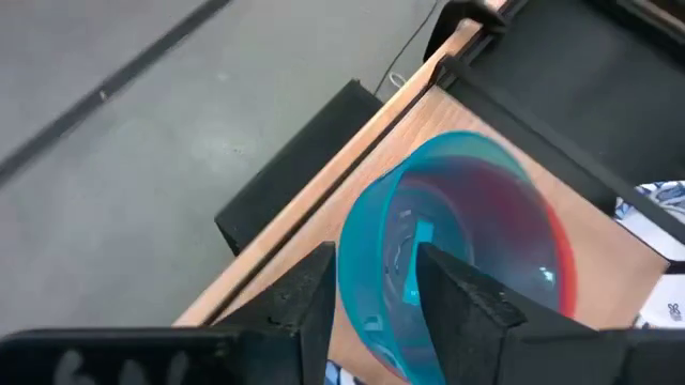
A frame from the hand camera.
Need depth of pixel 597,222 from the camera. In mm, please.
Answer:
Close to 225 millimeters.
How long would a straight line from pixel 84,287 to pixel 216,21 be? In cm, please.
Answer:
Best guess: 104.4 centimeters.
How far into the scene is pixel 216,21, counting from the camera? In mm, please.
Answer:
Maybe 1327 millimeters.
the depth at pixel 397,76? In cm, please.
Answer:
It's 128.1 centimeters away.
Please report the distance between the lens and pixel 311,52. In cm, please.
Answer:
Roughly 129.7 centimeters from the viewpoint.
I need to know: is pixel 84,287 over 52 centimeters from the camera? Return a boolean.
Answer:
True
